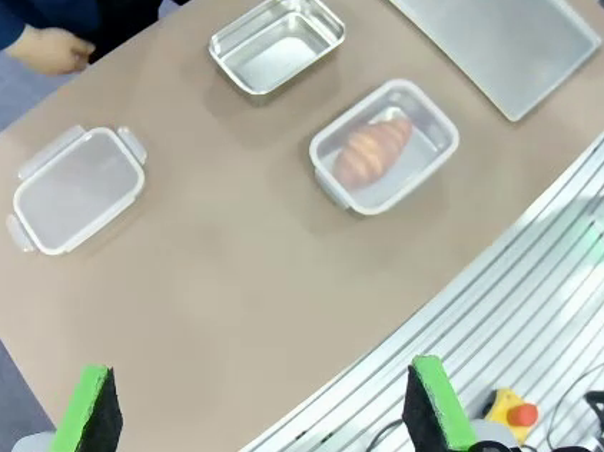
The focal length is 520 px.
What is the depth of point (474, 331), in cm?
80.1
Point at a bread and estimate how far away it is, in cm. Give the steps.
Pixel: (372, 148)
Edges: (354, 132), (390, 167)
Span in the image = √((390 - 354)² + (167 - 132)²) = 50 px
Real span ≈ 6.9 cm
Depth = focal length · real span / span in the image = 520 · 6.9 / 50 = 71.8 cm
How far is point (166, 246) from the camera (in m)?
0.70
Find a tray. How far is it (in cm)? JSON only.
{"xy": [494, 16], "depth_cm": 78.9}
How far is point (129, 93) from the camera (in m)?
0.76
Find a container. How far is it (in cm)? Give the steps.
Pixel: (432, 140)
Edges: (350, 107), (414, 190)
Span in the image = √((414 - 350)² + (190 - 107)²) = 105 px
Real span ≈ 14.2 cm
Depth = focal length · real span / span in the image = 520 · 14.2 / 105 = 70.3 cm
